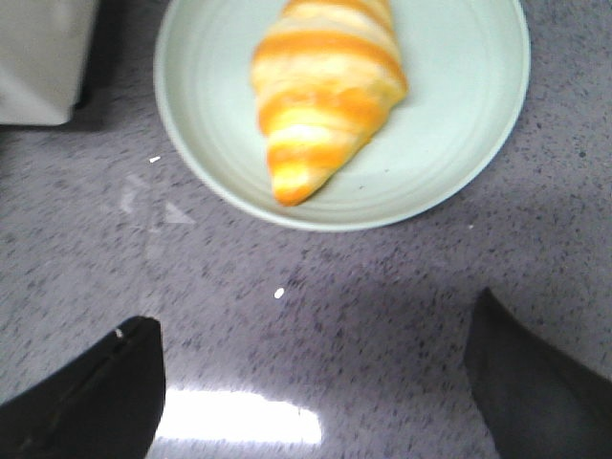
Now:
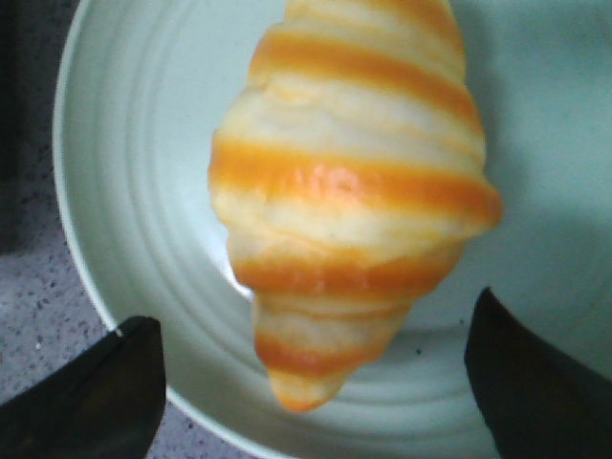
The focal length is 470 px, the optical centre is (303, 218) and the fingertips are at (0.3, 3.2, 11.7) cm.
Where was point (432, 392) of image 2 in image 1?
[370, 204]
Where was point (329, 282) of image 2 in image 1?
[317, 100]
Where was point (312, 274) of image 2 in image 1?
[309, 96]
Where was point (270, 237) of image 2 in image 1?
[288, 78]
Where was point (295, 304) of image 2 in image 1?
[297, 117]
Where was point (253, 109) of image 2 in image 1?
[284, 21]
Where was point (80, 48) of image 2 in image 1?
[180, 9]
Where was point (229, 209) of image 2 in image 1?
[264, 71]
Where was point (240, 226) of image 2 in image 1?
[270, 78]
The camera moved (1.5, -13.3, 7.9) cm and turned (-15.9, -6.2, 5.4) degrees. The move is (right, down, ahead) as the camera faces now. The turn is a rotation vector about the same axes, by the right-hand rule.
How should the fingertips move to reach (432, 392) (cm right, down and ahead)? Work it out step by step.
Same point in image 1: (370, 204)
Lens distortion: small
With the camera's turn undone = (370, 204) rotated by (15.9, 6.2, -5.4) degrees = (420, 58)
Shift in y = 58 − 392 = -334 px
Pixels from centre = 58 − 218 = -160 px
Depth = (focal length × move down − pixels from centre × move ahead) ÷ shift = (470 × (-13.3) − (-160) × 7.9) ÷ (-334) = (-6251 − (-1264)) ÷ (-334) = -4987 ÷ (-334) = 14.9 cm
Right of the camera = (x − centre x) × depth ÷ focal length = (432 − 303) × 14.9 ÷ 470 = 4.1 cm
Down from the camera = (y − centre y) × depth ÷ focal length = (392 − 218) × 14.9 ÷ 470 = 5.5 cm
From the fingertips = (right, down, depth) − fingertips = (4.1, 5.5, 14.9) − (0.3, 3.2, 11.7) = (3.8, 2.3, 3.2) cm
Is that point where the fingertips would close? no
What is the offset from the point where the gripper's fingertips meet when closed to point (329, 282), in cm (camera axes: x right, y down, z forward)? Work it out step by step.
Same point in image 1: (317, 100)
Lens distortion: small
With the camera's turn undone = (317, 100) rotated by (15.9, 6.2, -5.4) degrees = (354, -59)
Shift in y = -59 − 282 = -341 px
Pixels from centre = -59 − 218 = -277 px
Depth = (focal length × move down − pixels from centre × move ahead) ÷ shift = (470 × (-13.3) − (-277) × 7.9) ÷ (-341) = (-6251 − (-2188.3)) ÷ (-341) = -4062.7 ÷ (-341) = 11.9 cm
Right of the camera = (x − centre x) × depth ÷ focal length = (329 − 303) × 11.9 ÷ 470 = 0.7 cm
Down from the camera = (y − centre y) × depth ÷ focal length = (282 − 218) × 11.9 ÷ 470 = 1.6 cm
From the fingertips = (right, down, depth) − fingertips = (0.7, 1.6, 11.9) − (0.3, 3.2, 11.7) = (0.4, -1.6, 0.2) cm
Is that point where the fingertips would close? maybe
